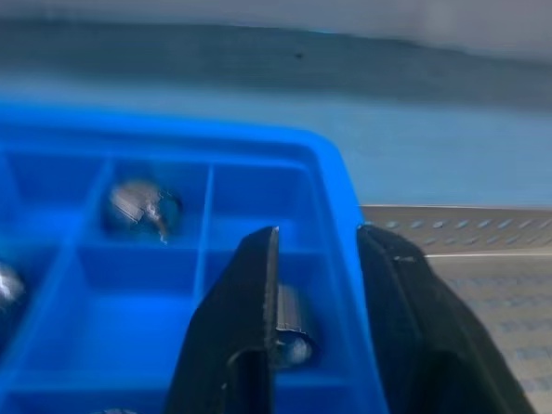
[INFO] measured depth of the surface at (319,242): 168 millimetres
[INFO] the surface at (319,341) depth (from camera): 140 millimetres
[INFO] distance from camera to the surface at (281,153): 203 millimetres
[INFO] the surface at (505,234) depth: 249 millimetres
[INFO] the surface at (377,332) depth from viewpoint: 79 millimetres
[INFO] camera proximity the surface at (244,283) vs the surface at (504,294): The surface at (244,283)
